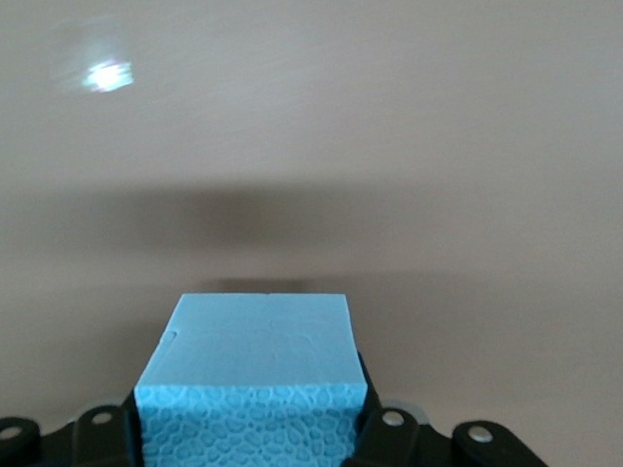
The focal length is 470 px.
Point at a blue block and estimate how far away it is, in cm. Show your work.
Position in the image: (252, 385)
Opposite edges: (136, 387), (365, 387)
Size in pixels = 365 - 136 = 229 px
Physical size ≈ 5.7 cm
Distance from the camera = focal length * physical size / size in pixels = 470 * 5.7 / 229 = 11.7 cm
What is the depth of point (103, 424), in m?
0.11
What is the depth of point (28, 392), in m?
0.20
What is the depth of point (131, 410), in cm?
12.0
